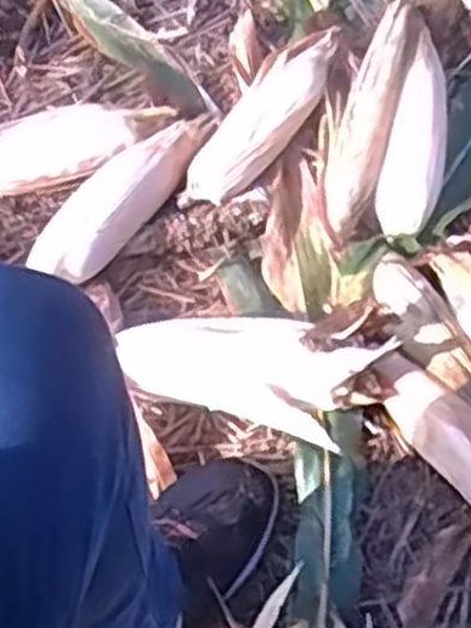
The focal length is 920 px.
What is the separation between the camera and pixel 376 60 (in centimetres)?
100.8

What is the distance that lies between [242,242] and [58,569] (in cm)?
61.5

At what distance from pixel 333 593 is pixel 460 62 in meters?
0.603

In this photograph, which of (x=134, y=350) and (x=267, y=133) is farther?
(x=267, y=133)

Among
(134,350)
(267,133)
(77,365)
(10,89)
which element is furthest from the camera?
(10,89)

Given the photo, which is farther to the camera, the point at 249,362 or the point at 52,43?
the point at 52,43

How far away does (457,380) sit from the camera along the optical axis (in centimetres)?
86.8

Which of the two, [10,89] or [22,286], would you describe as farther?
[10,89]

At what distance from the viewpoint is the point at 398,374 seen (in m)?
0.872

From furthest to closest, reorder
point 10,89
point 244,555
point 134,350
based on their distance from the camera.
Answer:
1. point 10,89
2. point 134,350
3. point 244,555

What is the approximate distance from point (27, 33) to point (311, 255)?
50.8 cm

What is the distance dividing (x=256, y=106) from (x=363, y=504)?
1.437 ft

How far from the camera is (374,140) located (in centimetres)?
97.5

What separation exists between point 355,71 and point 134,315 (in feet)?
1.208

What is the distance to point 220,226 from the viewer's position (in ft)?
3.269

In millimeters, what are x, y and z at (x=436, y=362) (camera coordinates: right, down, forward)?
(185, 44, 875)

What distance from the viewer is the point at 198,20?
113.7 cm

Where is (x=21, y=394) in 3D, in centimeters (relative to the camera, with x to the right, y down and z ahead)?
(-9.4, 3.5, 40.3)

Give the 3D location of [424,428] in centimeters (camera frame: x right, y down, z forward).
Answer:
(16.7, 10.1, 84.3)

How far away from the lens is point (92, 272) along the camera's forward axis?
0.954 m

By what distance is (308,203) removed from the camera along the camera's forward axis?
1.006m

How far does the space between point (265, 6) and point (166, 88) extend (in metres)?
0.171

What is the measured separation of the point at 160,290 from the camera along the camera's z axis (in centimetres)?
98.3
